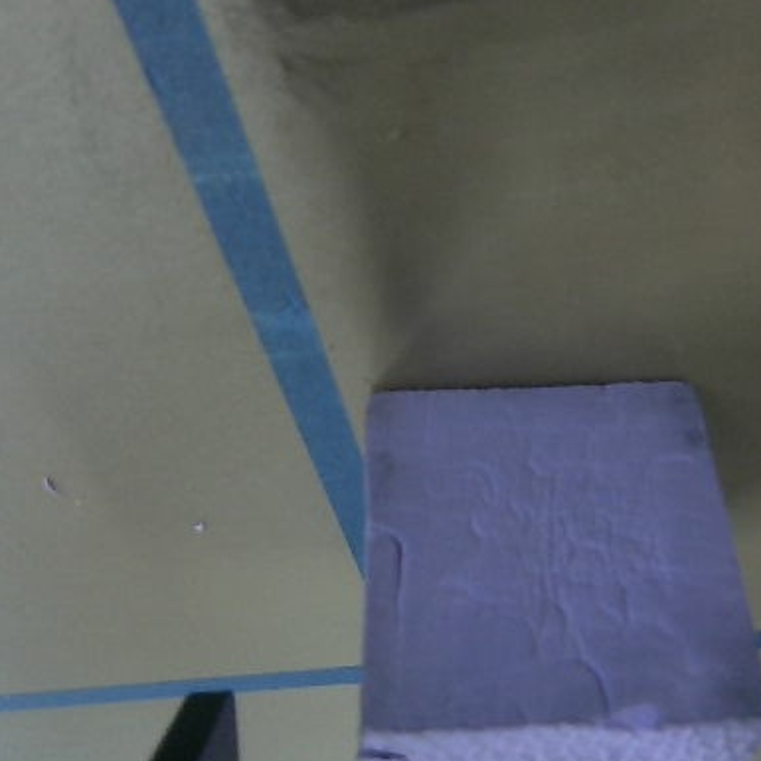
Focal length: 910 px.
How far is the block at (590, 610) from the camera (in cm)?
13.2
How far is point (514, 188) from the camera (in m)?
0.133
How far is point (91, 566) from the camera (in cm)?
20.7
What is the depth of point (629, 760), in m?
0.131
